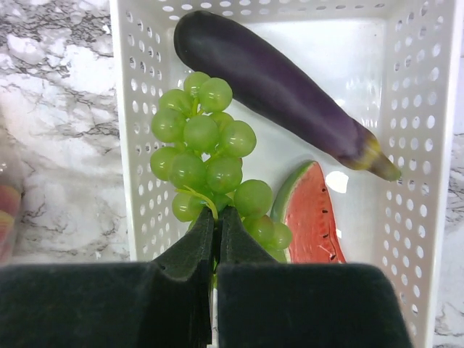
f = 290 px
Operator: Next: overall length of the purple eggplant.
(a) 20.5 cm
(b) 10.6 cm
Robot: (a) 20.5 cm
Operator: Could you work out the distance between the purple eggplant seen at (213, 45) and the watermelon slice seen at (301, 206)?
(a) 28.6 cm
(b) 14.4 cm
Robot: (b) 14.4 cm
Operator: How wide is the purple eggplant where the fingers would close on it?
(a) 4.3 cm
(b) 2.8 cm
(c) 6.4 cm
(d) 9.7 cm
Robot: (a) 4.3 cm
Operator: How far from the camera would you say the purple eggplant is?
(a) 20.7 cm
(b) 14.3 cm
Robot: (a) 20.7 cm
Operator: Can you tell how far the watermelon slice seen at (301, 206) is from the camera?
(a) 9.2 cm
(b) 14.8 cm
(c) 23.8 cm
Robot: (c) 23.8 cm
